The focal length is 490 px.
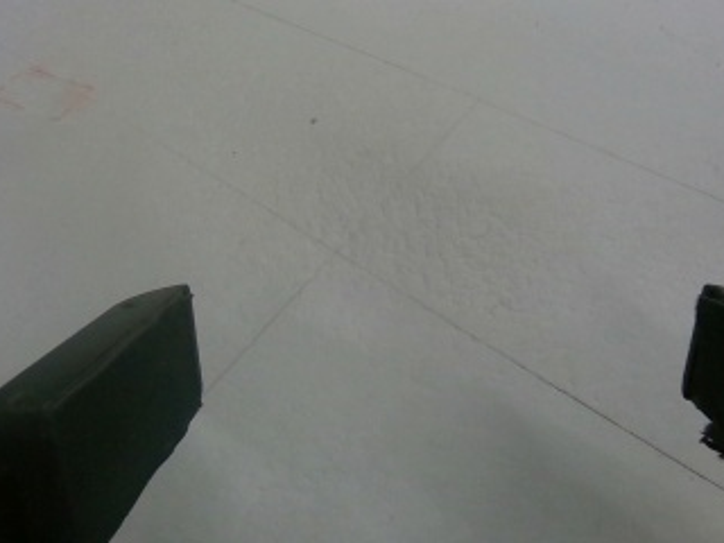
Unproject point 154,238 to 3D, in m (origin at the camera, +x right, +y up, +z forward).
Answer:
(-0.075, 0.012, 0.184)

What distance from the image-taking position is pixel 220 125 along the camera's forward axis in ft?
0.694

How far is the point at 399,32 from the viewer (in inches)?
9.23

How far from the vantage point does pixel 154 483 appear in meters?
0.139

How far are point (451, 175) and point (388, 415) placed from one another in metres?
0.093

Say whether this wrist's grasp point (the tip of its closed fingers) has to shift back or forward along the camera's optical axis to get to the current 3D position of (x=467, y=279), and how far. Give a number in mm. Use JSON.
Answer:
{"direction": "forward", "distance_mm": 50}

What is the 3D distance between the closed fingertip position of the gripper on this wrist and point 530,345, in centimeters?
5.2

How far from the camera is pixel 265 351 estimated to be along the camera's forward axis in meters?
0.156

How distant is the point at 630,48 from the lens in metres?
0.214

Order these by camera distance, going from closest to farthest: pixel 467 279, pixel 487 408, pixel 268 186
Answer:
pixel 487 408 → pixel 467 279 → pixel 268 186

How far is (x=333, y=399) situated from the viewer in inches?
5.73

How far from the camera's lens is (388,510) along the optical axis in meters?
0.129

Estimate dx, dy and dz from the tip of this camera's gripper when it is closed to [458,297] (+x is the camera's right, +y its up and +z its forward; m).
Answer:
(0.015, -0.002, 0.046)

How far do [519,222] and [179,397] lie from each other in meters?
0.127

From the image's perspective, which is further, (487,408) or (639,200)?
(639,200)

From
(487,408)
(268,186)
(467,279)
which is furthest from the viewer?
(268,186)

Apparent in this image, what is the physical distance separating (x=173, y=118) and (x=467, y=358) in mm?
161

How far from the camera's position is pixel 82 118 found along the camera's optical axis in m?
0.223

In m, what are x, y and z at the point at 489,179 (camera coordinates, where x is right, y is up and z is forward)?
(0.048, 0.034, 0.181)

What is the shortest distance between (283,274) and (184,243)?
0.041 meters

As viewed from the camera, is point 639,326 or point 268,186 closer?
point 639,326

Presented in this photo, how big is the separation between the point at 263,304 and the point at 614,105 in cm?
16.1

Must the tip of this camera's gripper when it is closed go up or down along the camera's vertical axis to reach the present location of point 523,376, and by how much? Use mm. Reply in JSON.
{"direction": "down", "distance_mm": 25}

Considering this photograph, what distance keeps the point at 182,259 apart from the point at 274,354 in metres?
0.052

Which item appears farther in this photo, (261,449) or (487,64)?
(487,64)

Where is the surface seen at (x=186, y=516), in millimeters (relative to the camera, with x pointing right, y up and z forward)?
(-47, -66, 134)

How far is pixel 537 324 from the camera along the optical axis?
15.0cm
